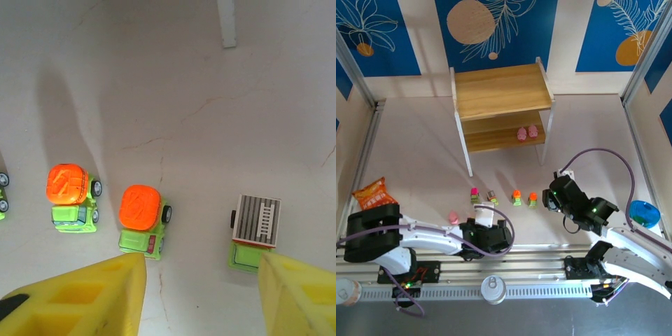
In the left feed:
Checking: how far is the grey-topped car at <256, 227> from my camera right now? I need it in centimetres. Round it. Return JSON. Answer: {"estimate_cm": 16}
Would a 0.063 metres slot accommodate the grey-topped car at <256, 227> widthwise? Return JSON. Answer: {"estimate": true}
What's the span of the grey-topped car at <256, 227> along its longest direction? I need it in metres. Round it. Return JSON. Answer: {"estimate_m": 0.05}
